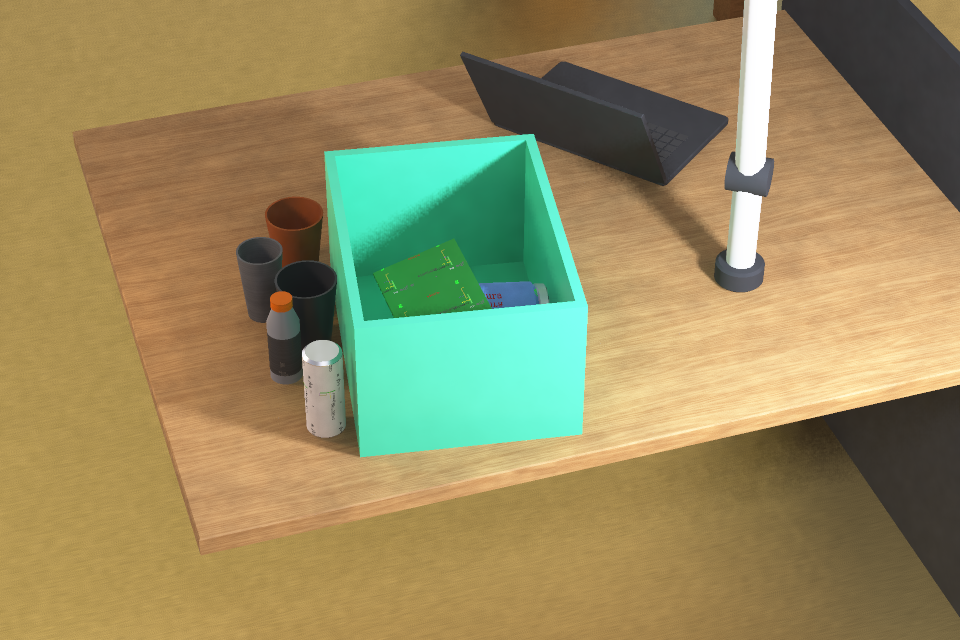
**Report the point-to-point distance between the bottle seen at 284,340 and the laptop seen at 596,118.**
Just about 0.64 m.

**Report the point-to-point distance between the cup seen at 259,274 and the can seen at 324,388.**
Estimated: 0.26 m.

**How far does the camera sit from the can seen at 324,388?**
I'd say 2.69 m.

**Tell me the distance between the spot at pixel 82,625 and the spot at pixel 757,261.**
Around 1.29 m.

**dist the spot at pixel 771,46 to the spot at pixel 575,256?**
Estimated: 0.51 m.

